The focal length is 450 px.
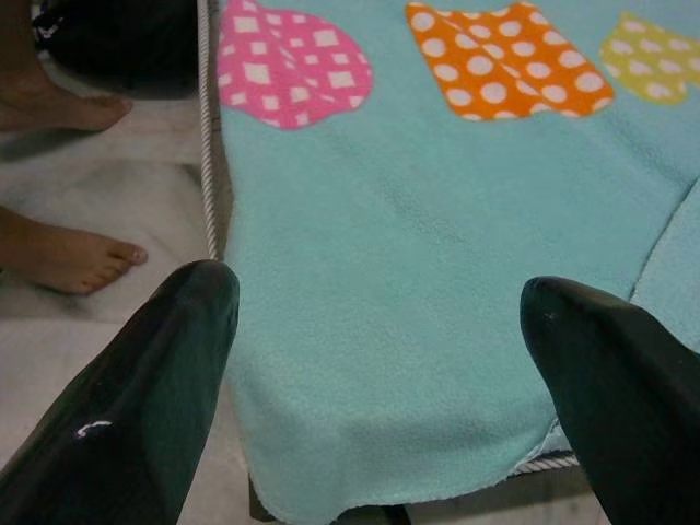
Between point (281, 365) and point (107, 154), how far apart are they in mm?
786

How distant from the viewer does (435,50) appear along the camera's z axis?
14.01 inches

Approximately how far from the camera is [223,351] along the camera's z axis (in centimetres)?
9.3

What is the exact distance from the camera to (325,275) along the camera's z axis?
9.50 inches

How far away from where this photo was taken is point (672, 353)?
65 millimetres

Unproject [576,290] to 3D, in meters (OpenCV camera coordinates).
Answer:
(0.043, 0.005, 0.085)

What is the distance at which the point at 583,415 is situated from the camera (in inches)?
3.08

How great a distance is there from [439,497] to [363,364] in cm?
7.7

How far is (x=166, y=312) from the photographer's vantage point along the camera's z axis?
0.07m

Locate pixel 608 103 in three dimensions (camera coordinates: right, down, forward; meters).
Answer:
(0.198, -0.124, 0.343)

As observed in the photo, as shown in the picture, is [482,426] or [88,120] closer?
[482,426]

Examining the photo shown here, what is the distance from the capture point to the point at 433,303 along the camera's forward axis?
241mm

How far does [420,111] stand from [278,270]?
0.544ft

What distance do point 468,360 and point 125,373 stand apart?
0.634 ft

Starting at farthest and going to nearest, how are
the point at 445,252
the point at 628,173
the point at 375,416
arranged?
the point at 628,173 → the point at 445,252 → the point at 375,416

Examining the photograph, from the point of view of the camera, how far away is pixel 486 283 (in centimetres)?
25.1

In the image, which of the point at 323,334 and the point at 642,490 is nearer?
the point at 642,490

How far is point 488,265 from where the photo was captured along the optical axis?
0.26 meters

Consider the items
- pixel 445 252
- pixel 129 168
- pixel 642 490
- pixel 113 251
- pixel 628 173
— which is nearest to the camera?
pixel 642 490

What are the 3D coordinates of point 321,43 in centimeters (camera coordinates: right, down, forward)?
(-2.7, -17.3, 34.7)

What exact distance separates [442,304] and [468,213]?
0.07 meters

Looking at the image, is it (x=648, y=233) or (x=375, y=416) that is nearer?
(x=375, y=416)

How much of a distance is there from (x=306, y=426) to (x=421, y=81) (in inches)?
10.30
